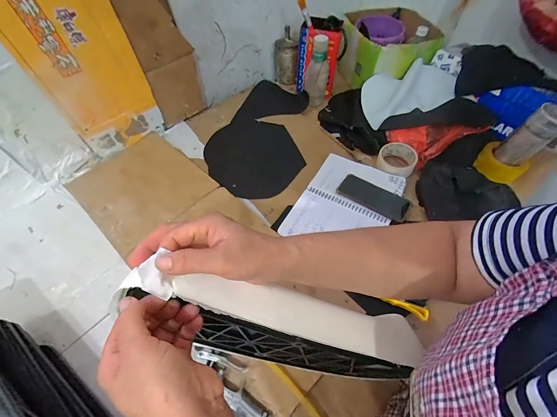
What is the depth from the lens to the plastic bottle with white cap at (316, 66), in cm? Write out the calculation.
Opposite edges: (322, 34), (312, 106)
Physical size across the view ~ 21.5 cm
Apparent size = sqrt((322 - 312)**2 + (106 - 34)**2) = 73 px
Focal length ~ 280 px
Distance = focal length * physical size / apparent size = 280 * 21.5 / 73 = 82.5 cm
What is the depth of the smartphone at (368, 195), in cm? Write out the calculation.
Opposite edges: (342, 181), (406, 213)
Physical size across the view ~ 16.8 cm
Apparent size = sqrt((406 - 342)**2 + (213 - 181)**2) = 72 px
Distance = focal length * physical size / apparent size = 280 * 16.8 / 72 = 65.3 cm
